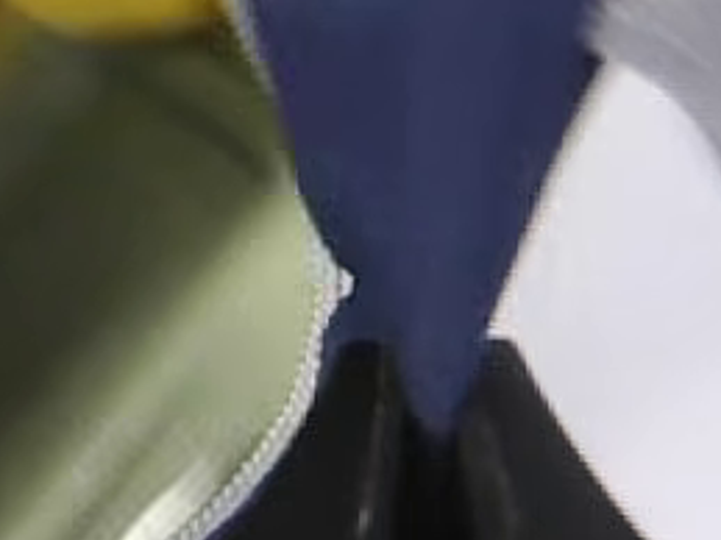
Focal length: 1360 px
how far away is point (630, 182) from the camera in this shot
It's roughly 33.6 centimetres from the lens.
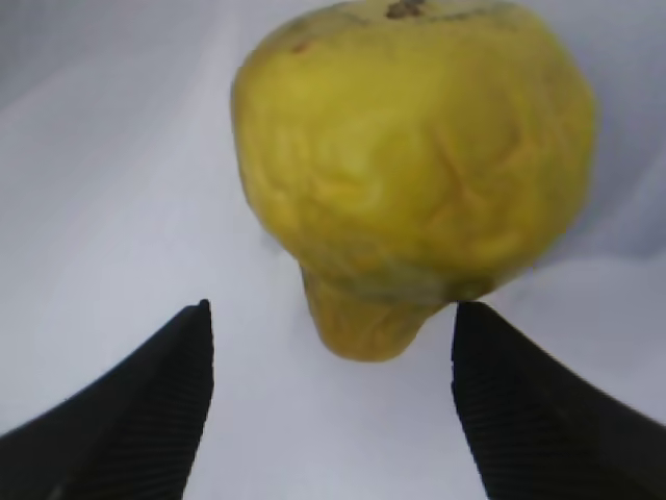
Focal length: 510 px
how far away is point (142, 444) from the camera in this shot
It's roughly 7.9 centimetres from the lens.
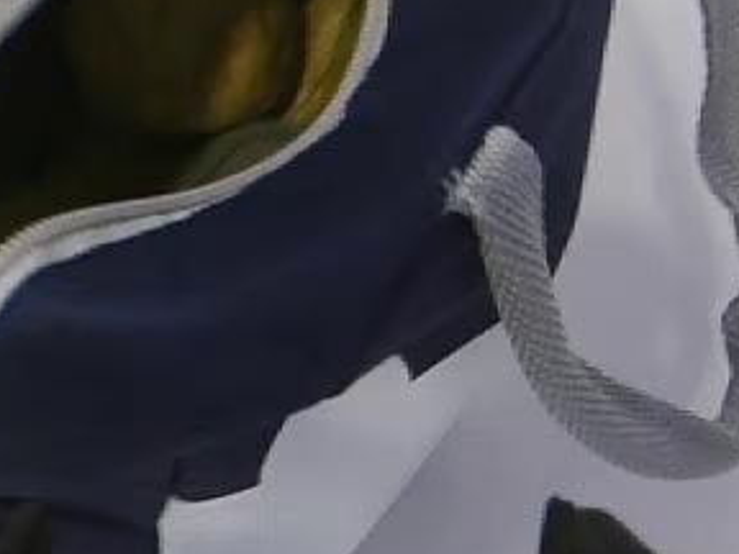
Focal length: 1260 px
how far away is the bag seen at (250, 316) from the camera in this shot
It's roughly 19.5 centimetres from the lens.
